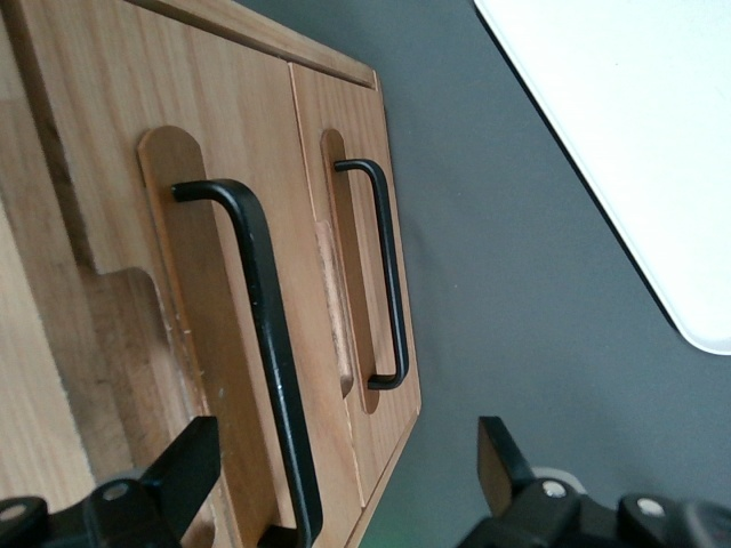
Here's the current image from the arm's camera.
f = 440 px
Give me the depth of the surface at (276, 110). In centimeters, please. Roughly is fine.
From the lens, the surface at (276, 110) is about 24 cm away.

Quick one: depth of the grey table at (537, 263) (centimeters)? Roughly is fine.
In this image, the depth of the grey table at (537, 263) is roughly 40 cm.

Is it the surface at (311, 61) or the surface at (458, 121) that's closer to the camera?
Of the surface at (311, 61) and the surface at (458, 121), the one in front from the camera's view is the surface at (311, 61).

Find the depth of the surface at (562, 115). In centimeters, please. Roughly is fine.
The camera sees the surface at (562, 115) at a depth of 36 cm.

